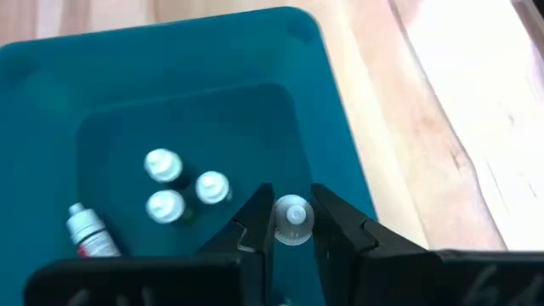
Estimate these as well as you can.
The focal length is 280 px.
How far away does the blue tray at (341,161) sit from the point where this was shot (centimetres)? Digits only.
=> 16.3
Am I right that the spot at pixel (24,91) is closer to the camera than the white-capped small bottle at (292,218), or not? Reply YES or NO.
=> NO
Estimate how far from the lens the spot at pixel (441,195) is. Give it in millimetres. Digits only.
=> 203
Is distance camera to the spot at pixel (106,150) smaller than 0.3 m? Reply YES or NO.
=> YES
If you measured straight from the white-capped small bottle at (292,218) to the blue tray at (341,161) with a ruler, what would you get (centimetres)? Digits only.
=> 7.3
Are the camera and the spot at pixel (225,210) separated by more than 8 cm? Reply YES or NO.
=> YES
